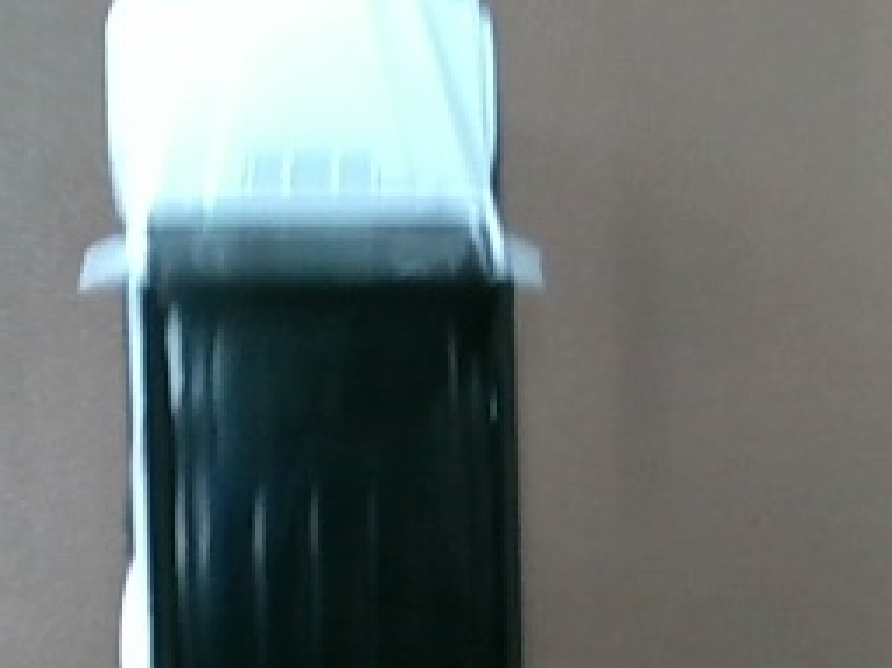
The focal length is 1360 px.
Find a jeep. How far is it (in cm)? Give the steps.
Location: (316, 564)
Edges: (129, 426), (514, 438)
Apparent size = √((514 − 129)² + (438 − 426)²) = 385 px
Actual size ≈ 3.9 cm
Distance = focal length × actual size ÷ apparent size = 1360 × 3.9 ÷ 385 = 13.8 cm
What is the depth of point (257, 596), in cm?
13.5
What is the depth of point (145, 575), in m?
0.137
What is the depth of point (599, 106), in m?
0.203
